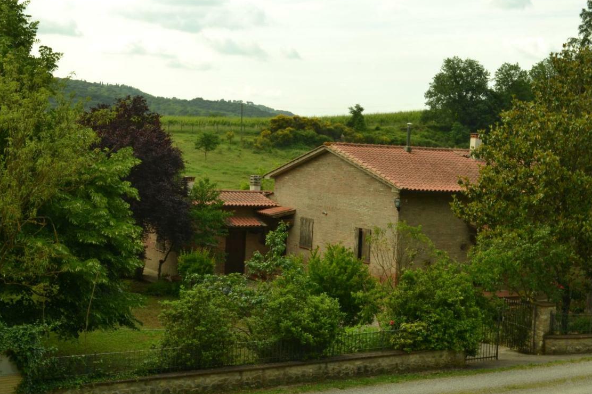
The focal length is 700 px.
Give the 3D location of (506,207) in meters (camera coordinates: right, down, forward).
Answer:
(6.51, 0.34, 21.58)

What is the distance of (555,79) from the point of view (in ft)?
75.3

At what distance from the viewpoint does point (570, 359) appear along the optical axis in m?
18.8

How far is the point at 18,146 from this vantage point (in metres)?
15.1

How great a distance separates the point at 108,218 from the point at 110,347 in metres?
4.71

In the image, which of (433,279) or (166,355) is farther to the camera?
(433,279)

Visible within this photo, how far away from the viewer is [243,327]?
16603mm

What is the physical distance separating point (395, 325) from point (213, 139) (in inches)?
1934

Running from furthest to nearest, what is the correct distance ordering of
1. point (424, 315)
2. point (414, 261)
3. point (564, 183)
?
point (414, 261)
point (564, 183)
point (424, 315)

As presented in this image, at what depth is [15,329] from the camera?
1289 centimetres

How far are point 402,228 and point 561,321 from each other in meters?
5.98

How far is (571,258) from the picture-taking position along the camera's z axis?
20.4 m

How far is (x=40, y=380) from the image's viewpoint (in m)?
13.1

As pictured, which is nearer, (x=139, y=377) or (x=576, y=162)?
(x=139, y=377)

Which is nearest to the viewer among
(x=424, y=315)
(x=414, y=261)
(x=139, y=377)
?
(x=139, y=377)

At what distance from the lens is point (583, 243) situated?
68.8ft

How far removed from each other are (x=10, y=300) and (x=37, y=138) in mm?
3720

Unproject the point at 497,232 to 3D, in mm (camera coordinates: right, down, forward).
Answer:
(6111, 1075, 21186)

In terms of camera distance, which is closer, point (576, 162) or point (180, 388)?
point (180, 388)

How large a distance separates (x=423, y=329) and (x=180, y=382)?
6113 millimetres

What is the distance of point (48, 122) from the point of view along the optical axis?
54.2 feet

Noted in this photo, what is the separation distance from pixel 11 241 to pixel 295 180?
62.6 ft

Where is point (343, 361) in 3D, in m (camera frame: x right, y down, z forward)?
(1.07, 3.73, 15.89)
